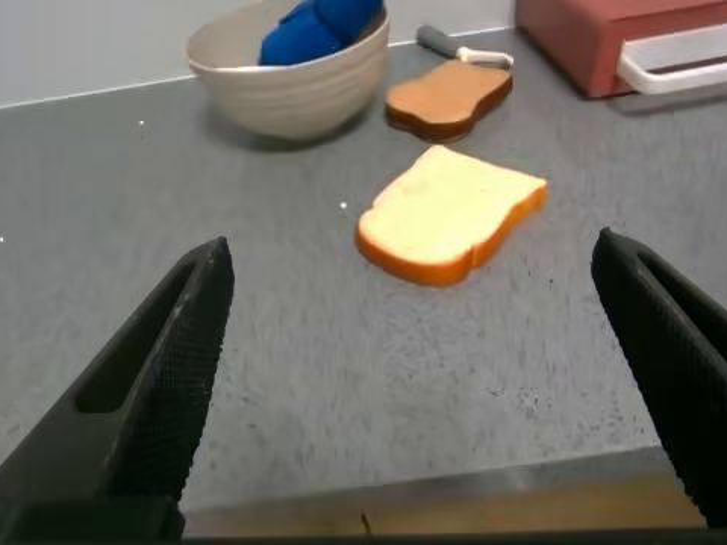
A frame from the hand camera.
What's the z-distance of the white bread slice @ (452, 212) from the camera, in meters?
About 0.364 meters from the camera.
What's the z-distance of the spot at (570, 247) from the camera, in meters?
About 0.352 meters from the camera.
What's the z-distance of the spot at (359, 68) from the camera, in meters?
About 0.429 meters from the camera.
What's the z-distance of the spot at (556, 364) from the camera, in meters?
About 0.288 meters from the camera.
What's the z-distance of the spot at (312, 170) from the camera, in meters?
About 0.461 meters from the camera.
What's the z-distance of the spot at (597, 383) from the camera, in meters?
About 0.277 meters from the camera.
